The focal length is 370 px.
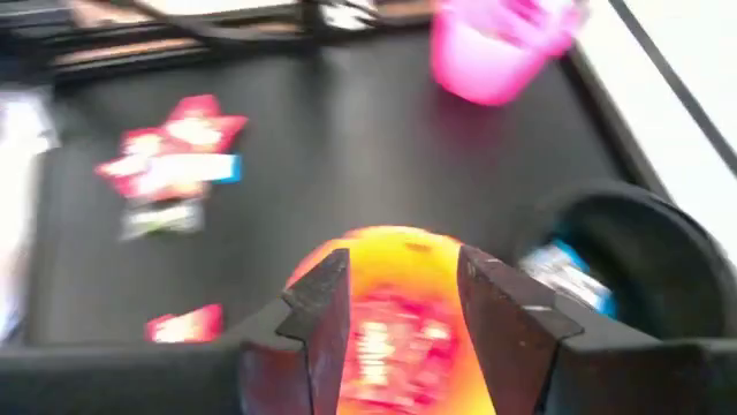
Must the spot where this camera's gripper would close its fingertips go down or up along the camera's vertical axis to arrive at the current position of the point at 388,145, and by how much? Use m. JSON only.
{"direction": "up", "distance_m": 0.096}

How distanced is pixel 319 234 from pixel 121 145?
276 millimetres

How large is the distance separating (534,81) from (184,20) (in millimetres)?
477

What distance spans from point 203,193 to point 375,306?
0.25 metres

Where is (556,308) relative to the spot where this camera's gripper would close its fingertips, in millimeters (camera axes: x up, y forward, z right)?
(0, -41, 24)

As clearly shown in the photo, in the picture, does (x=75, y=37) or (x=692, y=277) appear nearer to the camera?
(x=692, y=277)

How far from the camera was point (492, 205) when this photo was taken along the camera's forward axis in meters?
0.46

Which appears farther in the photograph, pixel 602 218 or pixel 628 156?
pixel 628 156

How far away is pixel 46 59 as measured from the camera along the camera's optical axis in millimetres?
479

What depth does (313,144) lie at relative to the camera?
1.569 feet

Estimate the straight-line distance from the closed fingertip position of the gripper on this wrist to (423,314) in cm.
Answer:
27.9

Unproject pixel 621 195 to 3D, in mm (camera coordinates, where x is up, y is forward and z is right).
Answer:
(10, 328, 224)

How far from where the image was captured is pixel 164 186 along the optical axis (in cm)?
43.3

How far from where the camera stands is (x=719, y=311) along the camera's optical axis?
311mm

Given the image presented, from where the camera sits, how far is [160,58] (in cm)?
51.3

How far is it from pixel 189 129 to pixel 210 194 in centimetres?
8.9

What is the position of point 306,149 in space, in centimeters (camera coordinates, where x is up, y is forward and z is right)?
(7.2, 47.5, -7.6)

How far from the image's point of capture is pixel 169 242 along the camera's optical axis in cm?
42.4

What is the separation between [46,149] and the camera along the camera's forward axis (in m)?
0.46

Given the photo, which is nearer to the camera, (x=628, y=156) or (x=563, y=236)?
(x=563, y=236)

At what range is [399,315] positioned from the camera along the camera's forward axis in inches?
14.51

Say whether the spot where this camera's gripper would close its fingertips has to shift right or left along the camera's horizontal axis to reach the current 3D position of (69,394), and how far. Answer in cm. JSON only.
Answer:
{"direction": "left", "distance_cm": 3.9}

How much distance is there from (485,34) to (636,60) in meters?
0.31

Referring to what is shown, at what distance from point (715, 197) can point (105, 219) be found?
74.8 centimetres

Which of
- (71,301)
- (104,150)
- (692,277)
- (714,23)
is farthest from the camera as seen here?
(714,23)

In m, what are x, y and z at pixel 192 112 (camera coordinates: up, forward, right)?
(0.122, 0.485, -0.226)

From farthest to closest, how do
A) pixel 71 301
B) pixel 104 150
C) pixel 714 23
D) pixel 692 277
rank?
1. pixel 714 23
2. pixel 104 150
3. pixel 71 301
4. pixel 692 277
